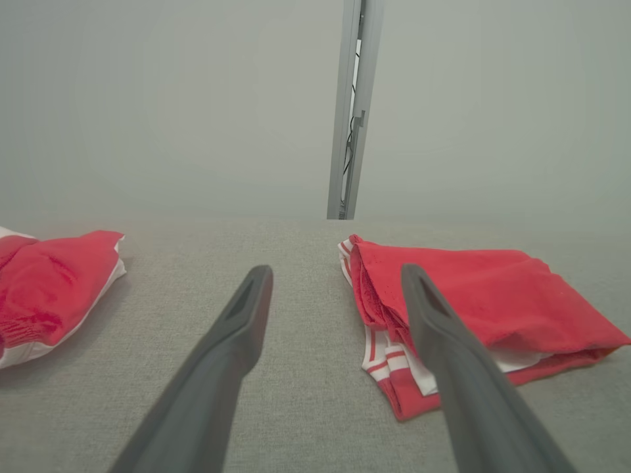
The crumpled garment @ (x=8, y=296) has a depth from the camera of 23.4 cm.
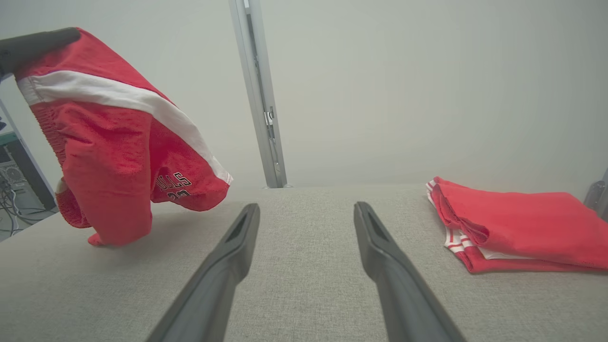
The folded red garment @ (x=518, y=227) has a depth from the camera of 25.8 cm.
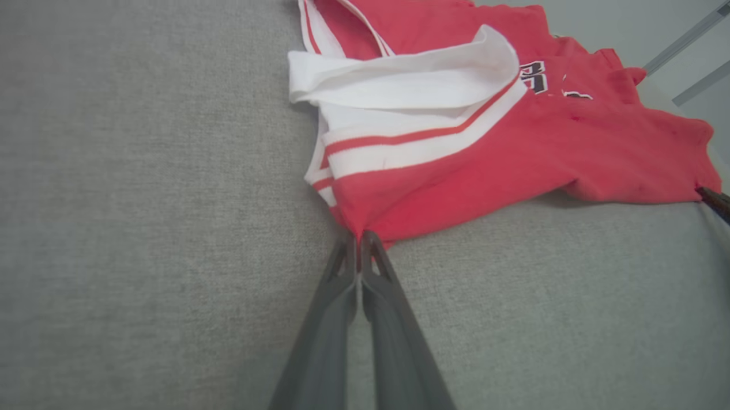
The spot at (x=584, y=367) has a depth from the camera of 14.4 cm.
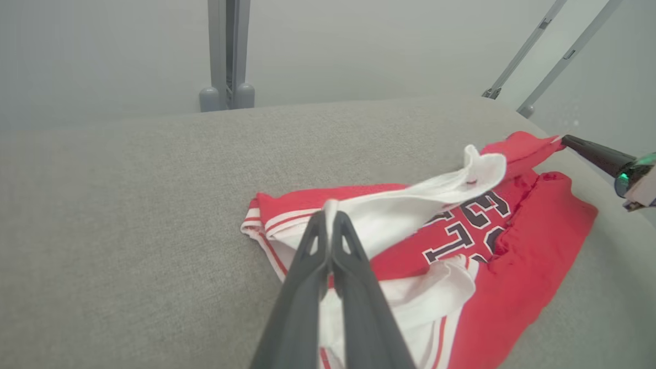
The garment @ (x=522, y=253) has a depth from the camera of 25.6 cm.
